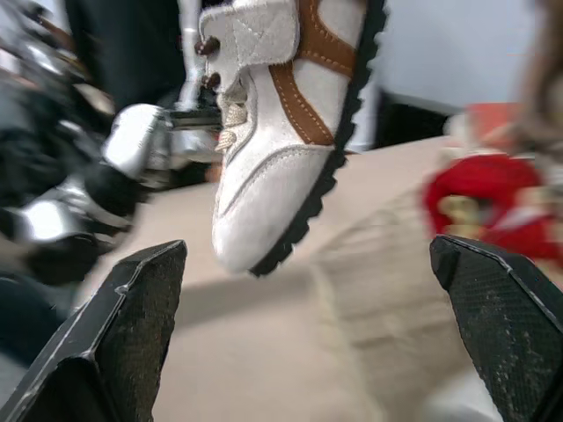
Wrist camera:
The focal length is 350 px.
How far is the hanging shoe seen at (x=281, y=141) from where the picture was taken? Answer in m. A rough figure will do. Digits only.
0.15

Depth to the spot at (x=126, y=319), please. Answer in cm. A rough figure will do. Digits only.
7

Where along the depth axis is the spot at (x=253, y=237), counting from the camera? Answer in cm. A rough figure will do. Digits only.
16

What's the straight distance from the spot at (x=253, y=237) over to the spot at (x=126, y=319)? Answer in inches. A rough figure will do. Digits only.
4

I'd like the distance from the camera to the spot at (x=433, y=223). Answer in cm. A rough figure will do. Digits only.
21

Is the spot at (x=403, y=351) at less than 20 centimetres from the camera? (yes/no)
no

